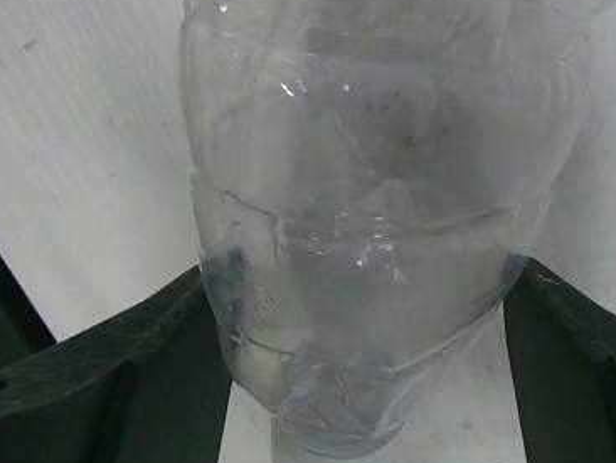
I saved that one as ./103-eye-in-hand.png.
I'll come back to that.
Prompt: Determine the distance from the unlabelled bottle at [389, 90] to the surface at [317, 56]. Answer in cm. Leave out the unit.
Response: 1.7

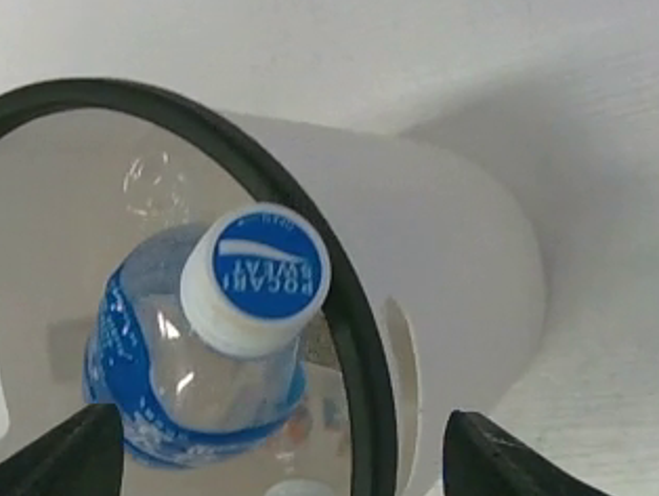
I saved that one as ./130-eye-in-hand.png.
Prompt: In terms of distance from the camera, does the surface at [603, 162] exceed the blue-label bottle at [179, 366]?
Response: Yes.

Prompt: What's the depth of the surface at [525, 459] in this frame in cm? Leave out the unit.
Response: 11.2

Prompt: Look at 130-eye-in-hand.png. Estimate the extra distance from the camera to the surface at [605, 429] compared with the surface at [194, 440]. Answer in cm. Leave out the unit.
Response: 21.0

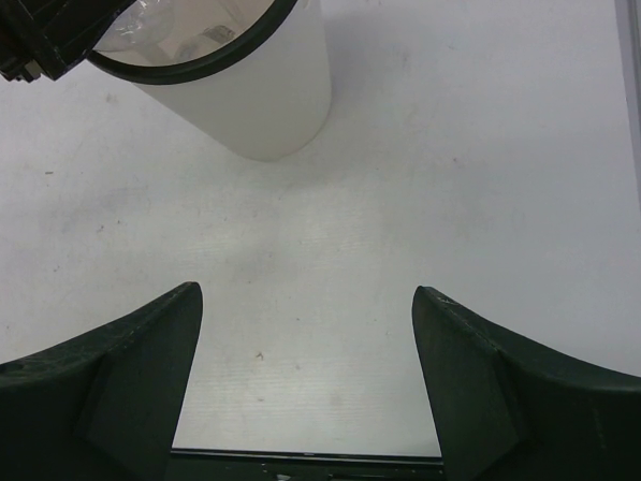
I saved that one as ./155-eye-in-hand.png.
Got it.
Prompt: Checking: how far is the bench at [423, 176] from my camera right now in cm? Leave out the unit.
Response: 48.1

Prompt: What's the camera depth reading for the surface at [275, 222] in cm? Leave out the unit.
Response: 50.1

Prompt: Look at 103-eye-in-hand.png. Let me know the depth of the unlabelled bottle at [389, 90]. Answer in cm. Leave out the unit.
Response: 13.4

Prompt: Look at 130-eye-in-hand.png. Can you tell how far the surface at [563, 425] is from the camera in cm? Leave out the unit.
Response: 43.0

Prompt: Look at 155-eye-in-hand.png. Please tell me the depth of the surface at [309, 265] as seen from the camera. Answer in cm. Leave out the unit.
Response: 48.9

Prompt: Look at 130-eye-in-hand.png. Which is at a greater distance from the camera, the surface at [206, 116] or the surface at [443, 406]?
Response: surface at [443, 406]

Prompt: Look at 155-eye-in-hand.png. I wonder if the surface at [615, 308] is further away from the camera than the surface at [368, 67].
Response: No.

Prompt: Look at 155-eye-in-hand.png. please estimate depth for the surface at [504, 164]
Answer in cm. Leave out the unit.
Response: 46.9

